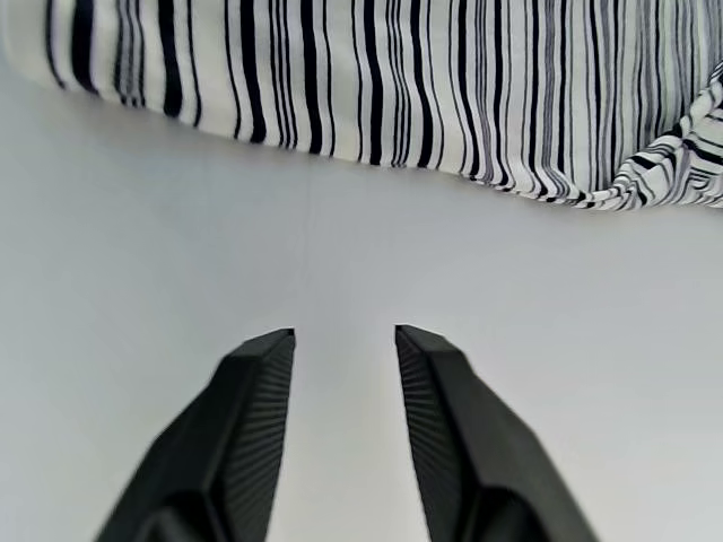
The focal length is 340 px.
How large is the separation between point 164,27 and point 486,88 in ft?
0.389

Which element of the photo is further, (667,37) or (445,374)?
(667,37)

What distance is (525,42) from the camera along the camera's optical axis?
0.148 metres

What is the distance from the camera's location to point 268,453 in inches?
2.90

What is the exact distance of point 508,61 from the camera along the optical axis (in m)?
0.146

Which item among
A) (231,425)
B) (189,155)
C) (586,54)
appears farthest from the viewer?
(586,54)

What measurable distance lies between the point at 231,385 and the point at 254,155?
0.276ft

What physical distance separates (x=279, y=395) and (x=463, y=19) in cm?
15.5

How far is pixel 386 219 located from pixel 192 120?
0.074m

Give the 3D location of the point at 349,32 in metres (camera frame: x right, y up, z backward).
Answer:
(-0.003, 0.090, -0.117)

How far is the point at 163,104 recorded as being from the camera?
0.341 feet

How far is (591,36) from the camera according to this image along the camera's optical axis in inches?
6.35

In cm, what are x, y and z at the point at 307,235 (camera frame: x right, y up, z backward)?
(-1.9, 2.3, -12.6)

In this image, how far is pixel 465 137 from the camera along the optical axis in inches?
5.54

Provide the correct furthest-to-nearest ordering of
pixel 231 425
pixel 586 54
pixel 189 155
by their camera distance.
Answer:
pixel 586 54 > pixel 189 155 > pixel 231 425

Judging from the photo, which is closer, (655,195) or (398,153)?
(398,153)

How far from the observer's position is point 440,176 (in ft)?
0.480

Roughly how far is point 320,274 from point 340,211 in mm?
26

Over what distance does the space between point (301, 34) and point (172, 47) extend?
4.0 centimetres

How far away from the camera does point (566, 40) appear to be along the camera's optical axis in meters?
0.156

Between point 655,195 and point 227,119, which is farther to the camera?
point 655,195

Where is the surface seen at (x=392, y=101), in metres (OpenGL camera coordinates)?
(0.012, 0.072, -0.125)

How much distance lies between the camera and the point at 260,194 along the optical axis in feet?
0.393
